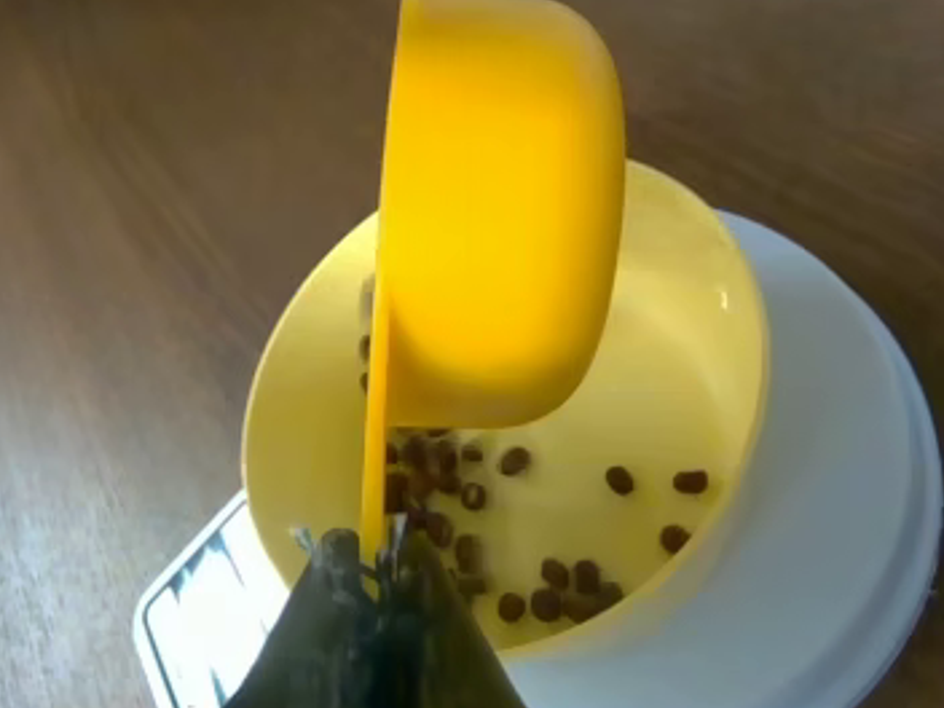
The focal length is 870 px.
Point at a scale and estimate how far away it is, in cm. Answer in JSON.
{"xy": [757, 666], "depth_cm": 17.3}
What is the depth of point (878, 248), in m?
0.252
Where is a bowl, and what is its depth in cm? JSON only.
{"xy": [655, 419], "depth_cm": 20.6}
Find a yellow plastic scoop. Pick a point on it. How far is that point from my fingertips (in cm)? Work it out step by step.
Where the fingertips would meet: at (387, 578), depth ≈ 9.5 cm
Yellow plastic scoop: at (500, 189), depth ≈ 10.9 cm
Ahead = object depth - fingertip depth = 10.9 - 9.5 = 1.4 cm
Right of the fingertips ≈ 1.4 cm
Down from the fingertips ≈ -4.4 cm
Total distance = sqrt(ahead^2 + right^2 + down^2) = sqrt(1.4^2 + 1.4^2 + (-4.4)^2) = 4.8 cm
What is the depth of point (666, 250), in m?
0.203
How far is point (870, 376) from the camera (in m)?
0.193
